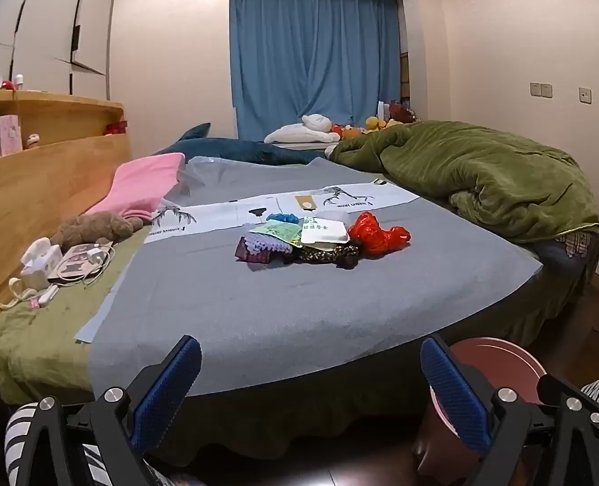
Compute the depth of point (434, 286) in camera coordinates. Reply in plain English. Close to 43.5 centimetres.
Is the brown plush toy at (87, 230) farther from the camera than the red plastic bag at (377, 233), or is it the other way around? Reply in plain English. The brown plush toy.
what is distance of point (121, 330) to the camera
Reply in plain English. I'd estimate 36.8 centimetres.
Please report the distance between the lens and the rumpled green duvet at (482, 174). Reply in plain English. 58.5 centimetres from the camera.
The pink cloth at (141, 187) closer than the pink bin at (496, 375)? No
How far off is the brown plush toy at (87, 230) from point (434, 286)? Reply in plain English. It's about 93.0 centimetres.
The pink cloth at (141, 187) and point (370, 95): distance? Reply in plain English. Around 207.4 centimetres, point to point.
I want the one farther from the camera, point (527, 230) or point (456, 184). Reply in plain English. My answer is point (456, 184).
